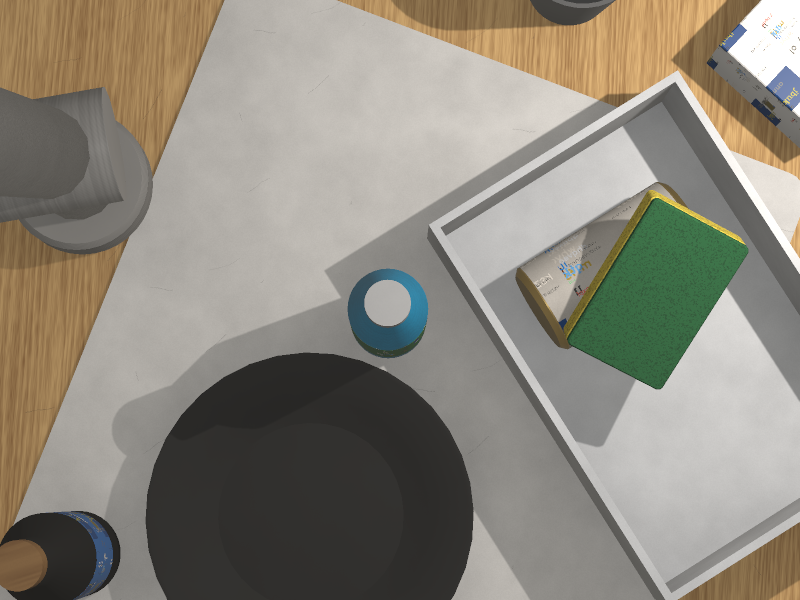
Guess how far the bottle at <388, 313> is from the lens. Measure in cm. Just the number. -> 131
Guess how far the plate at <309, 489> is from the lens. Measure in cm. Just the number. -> 144
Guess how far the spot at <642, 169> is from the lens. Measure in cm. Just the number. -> 146
